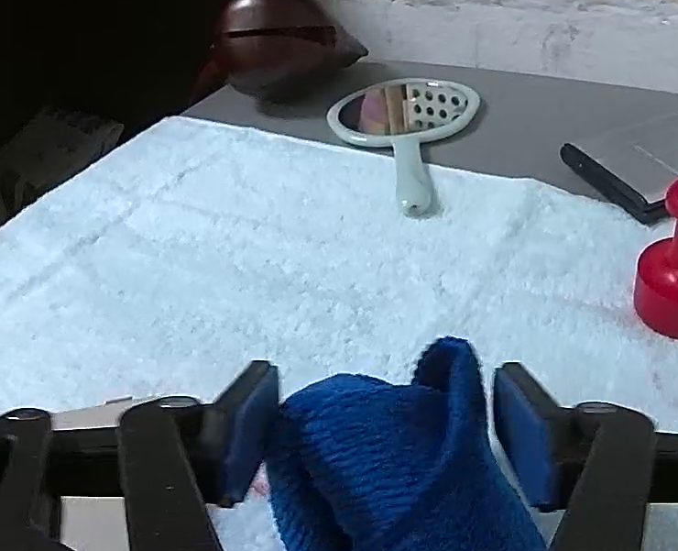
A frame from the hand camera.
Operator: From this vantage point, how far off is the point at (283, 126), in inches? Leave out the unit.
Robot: 16.7
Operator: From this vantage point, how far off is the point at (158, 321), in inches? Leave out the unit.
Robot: 11.2
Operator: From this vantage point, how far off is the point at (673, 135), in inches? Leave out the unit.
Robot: 12.4
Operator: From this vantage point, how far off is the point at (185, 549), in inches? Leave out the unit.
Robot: 2.5
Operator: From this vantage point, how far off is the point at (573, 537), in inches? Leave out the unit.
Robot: 2.5
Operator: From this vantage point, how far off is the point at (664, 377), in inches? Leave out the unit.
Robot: 8.3
